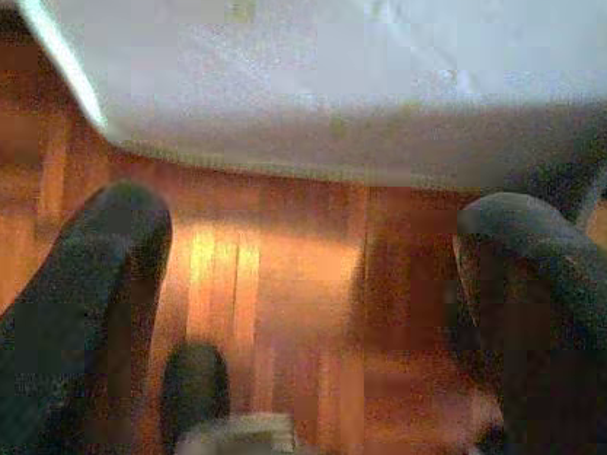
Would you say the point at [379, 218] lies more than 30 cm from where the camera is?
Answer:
yes
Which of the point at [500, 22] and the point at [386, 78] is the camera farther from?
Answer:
the point at [386, 78]
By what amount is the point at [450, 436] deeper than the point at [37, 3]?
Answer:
approx. 36.3 cm
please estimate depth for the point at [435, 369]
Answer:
approx. 67.5 cm
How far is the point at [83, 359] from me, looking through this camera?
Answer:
approx. 6.1 cm
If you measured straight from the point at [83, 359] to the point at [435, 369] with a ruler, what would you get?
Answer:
approx. 65.3 cm
